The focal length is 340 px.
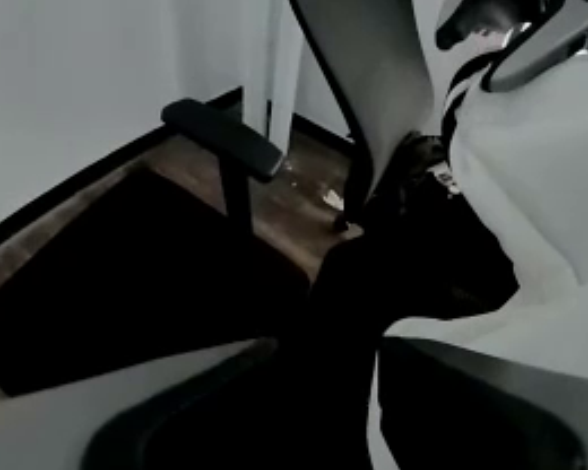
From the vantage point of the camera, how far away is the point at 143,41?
112.4cm

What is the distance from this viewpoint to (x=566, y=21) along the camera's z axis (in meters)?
0.147

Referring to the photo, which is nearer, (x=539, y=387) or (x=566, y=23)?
(x=539, y=387)

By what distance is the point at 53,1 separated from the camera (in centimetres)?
77.6

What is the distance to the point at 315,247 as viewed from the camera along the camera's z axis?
1328 mm

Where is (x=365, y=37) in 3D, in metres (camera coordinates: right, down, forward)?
(0.151, -0.425, 0.644)

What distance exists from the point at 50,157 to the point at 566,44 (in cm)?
146.6

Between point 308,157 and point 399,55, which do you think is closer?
point 399,55

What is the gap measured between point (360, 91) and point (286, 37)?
0.654 m

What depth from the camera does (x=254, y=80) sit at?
1.333 meters

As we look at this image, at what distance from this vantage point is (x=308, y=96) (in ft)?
4.765

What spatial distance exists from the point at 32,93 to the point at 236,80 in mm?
986

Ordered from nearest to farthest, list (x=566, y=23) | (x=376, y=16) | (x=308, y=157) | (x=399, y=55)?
(x=566, y=23)
(x=376, y=16)
(x=399, y=55)
(x=308, y=157)

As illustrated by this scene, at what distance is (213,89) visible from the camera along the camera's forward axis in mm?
1565

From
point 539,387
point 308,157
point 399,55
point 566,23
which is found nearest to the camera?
point 539,387

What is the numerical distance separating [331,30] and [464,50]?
64.5 centimetres

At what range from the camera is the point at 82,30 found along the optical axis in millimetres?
916

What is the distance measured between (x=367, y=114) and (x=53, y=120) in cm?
109.6

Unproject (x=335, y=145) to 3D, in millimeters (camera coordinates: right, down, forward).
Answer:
(195, -419, 1553)

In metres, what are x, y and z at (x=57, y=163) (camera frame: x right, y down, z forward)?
(-0.915, -0.243, 1.168)

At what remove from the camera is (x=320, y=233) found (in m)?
1.361

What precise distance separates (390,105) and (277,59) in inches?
26.72
